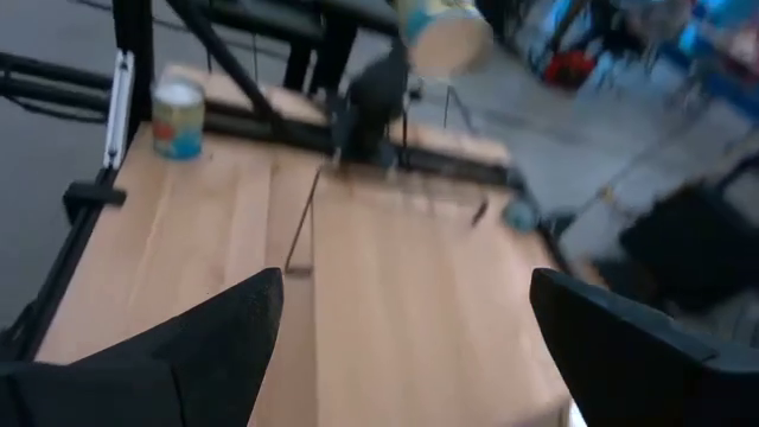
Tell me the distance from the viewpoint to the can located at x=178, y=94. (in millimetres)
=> roughly 509 mm
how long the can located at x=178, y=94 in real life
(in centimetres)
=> roughly 11.1 cm
